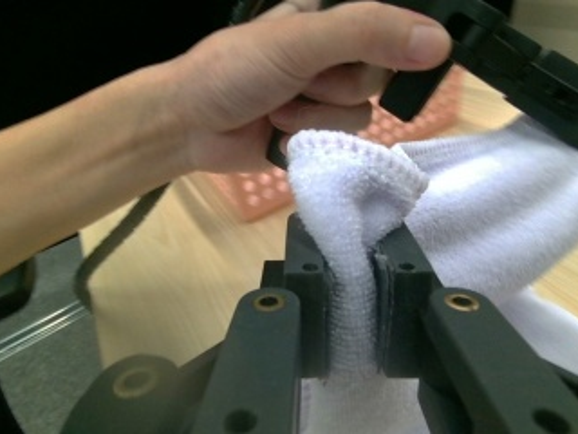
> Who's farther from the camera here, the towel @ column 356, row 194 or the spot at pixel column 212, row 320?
spot at pixel column 212, row 320
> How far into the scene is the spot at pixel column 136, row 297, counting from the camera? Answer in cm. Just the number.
32.0
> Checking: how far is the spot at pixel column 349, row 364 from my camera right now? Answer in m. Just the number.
0.086
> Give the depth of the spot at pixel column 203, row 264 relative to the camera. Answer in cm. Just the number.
33.4
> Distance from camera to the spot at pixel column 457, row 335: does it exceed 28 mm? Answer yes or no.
yes
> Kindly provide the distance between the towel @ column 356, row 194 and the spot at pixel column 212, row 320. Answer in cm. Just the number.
21.8
